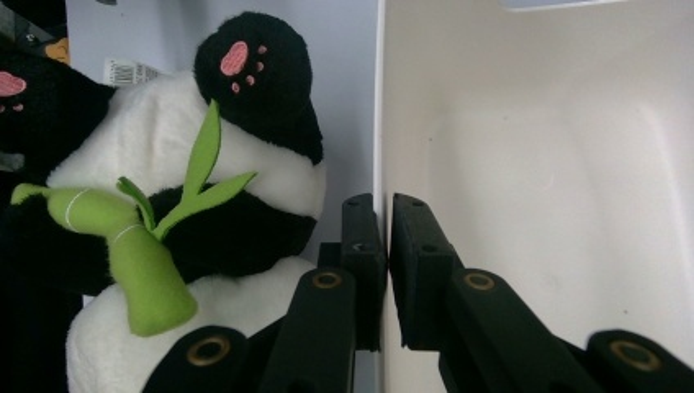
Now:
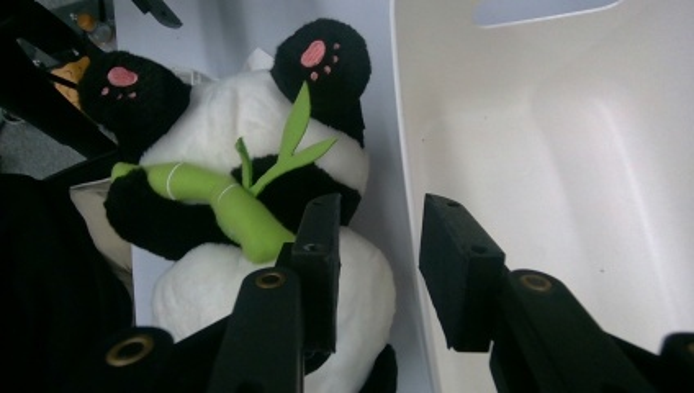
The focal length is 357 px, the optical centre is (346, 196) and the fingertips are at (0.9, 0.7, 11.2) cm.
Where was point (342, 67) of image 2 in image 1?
[269, 77]
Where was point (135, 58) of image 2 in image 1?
[29, 58]
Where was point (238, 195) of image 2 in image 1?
[133, 242]
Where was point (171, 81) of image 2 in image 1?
[76, 86]
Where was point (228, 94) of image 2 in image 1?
[145, 104]
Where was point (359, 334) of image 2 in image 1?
out of view
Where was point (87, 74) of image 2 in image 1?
out of view
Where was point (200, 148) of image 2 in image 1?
[110, 170]
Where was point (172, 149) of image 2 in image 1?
[82, 170]
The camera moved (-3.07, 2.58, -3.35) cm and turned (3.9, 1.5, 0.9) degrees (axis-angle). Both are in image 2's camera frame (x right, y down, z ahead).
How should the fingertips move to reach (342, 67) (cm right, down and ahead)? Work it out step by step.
In image 1: (269, 77)
Lens distortion: small
With the camera's turn undone = (269, 77) rotated by (-3.9, -1.5, -0.9) degrees = (259, 104)
Disparity in x = 259 - 342 = -83 px
Pixels from centre = 259 - 346 = -87 px
Depth = (focal length × move right - pixels from centre × move ahead) / disparity = (357 × (-3.07) - (-87) × (-3.35)) / (-83) = (-1095.99 - 291.45) / (-83) = -1387.44 / (-83) = 16.7 cm
Right of the camera = (x - centre x) × depth / focal length = (342 - 346) × 16.7 / 357 = -0.2 cm
Down from the camera = (y - centre y) × depth / focal length = (67 - 196) × 16.7 / 357 = -6.0 cm
From the fingertips = (right, down, depth) - fingertips = (-0.2, -6.0, 16.7) - (0.9, 0.7, 11.2) = (-1.1, -6.7, 5.5) cm
Between the fingers? no
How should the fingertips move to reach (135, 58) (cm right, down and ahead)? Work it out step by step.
In image 1: (29, 58)
Lens distortion: small
With the camera's turn undone = (29, 58) rotated by (-3.9, -1.5, -0.9) degrees = (18, 87)
Disparity in x = 18 - 135 = -117 px
Pixels from centre = 18 - 346 = -328 px
Depth = (focal length × move right - pixels from centre × move ahead) / disparity = (357 × (-3.07) - (-328) × (-3.35)) / (-117) = (-1095.99 - 1098.8) / (-117) = -2194.79 / (-117) = 18.8 cm
Right of the camera ≈ -11.3 cm
Down from the camera ≈ -7.4 cm
From the fingertips = (right, down, depth) - fingertips = (-11.3, -7.4, 18.8) - (0.9, 0.7, 11.2) = (-12.2, -8.1, 7.6) cm
Between the fingers? no
